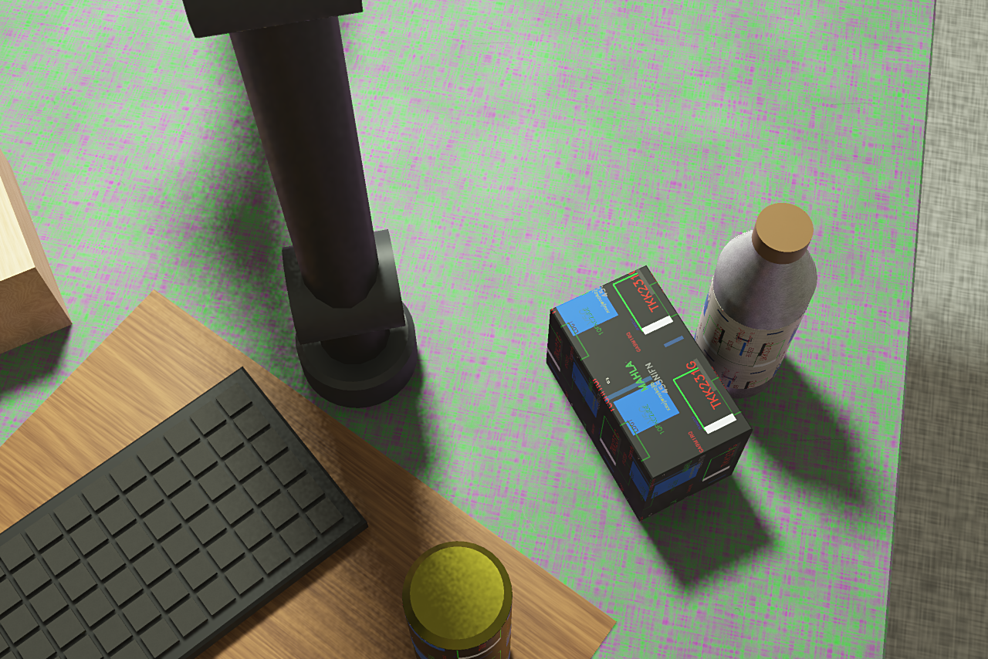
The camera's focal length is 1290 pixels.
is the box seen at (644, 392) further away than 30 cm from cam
Yep.
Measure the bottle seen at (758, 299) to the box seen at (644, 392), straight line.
8.3 cm.
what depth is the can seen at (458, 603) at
61.3 cm.
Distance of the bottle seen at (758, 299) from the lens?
70.0 cm.
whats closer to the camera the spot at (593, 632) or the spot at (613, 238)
The spot at (593, 632).
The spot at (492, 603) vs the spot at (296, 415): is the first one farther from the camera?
Nope.
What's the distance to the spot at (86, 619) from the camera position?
72.8 cm.
